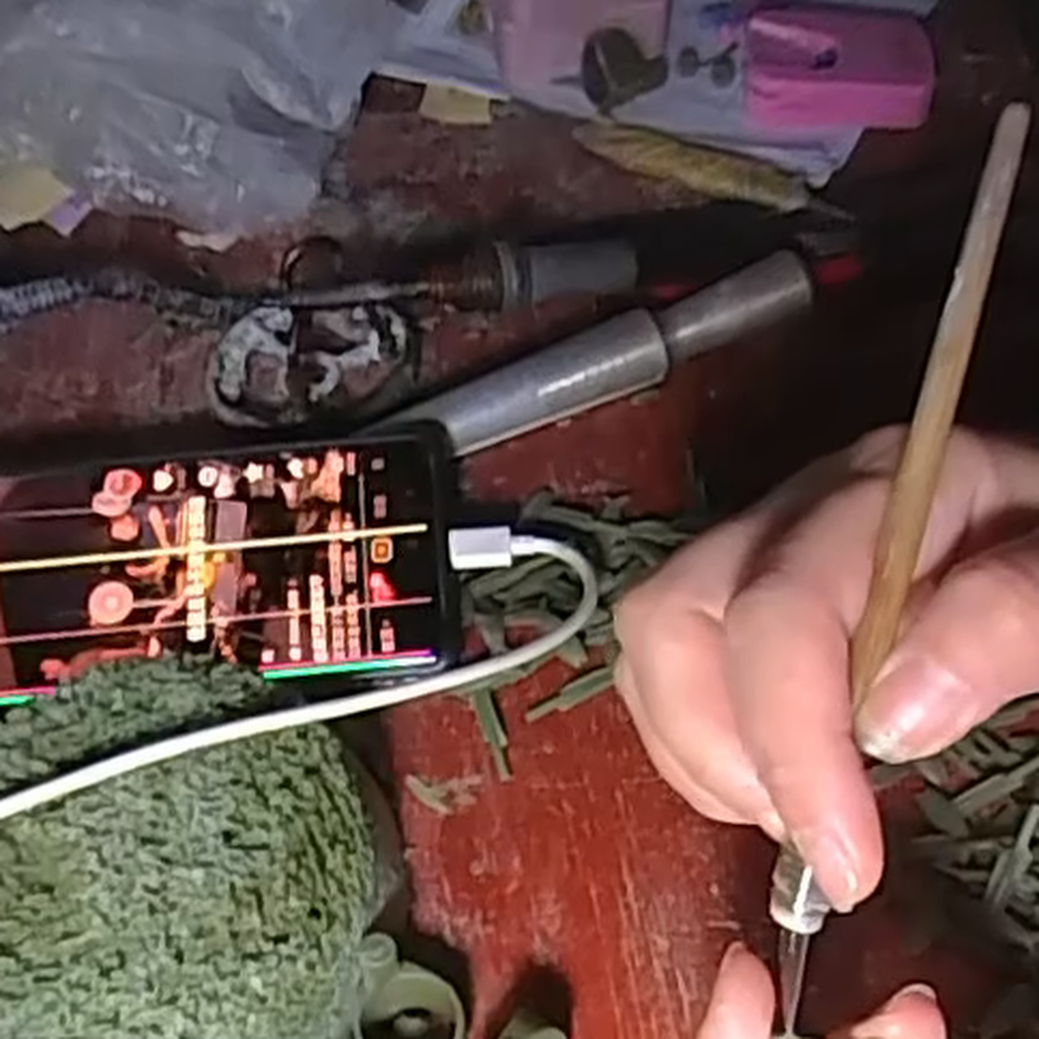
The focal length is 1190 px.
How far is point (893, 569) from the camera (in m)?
0.199
